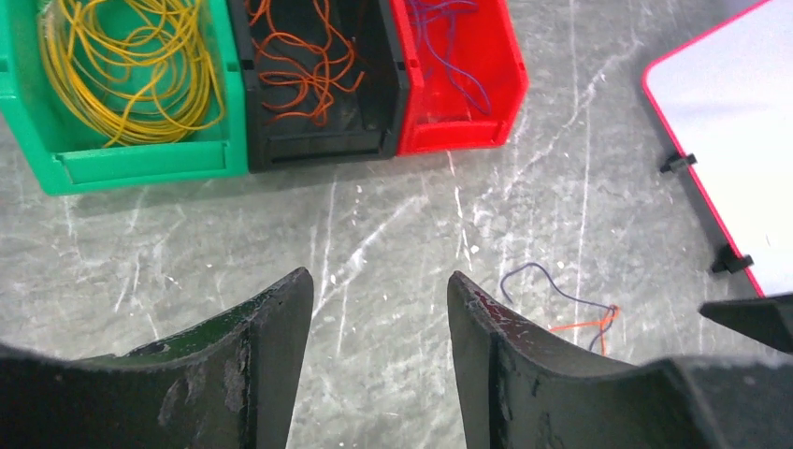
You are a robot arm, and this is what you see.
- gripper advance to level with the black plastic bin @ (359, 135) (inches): 6.9
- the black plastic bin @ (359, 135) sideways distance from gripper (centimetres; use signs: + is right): -2.4
